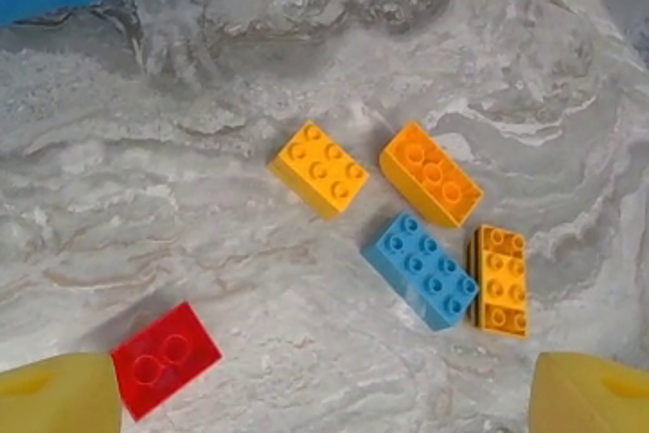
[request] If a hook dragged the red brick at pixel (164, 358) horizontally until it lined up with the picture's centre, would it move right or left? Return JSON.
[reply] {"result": "right"}
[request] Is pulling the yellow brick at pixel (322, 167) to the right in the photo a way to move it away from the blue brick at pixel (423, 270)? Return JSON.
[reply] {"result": "no"}
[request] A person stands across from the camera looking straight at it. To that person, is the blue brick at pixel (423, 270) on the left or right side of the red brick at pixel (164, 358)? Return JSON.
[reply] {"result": "left"}
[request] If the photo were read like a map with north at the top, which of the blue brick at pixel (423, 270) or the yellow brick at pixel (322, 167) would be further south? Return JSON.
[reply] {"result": "the blue brick"}
